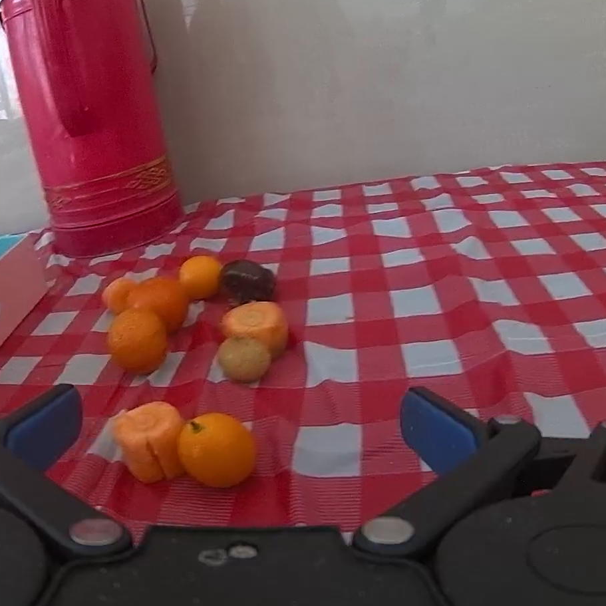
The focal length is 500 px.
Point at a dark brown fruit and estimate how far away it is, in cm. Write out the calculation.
Pixel: (247, 281)
Endpoints: (219, 276), (275, 288)
Size in the image = √((275 − 219)² + (288 − 276)²) = 57 px
True size ≈ 3.8 cm
Distance from the camera = focal length × true size ÷ size in the image = 500 × 3.8 ÷ 57 = 33.3 cm
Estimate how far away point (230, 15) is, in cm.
51.6
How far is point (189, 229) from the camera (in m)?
0.499
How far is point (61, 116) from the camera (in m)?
0.427
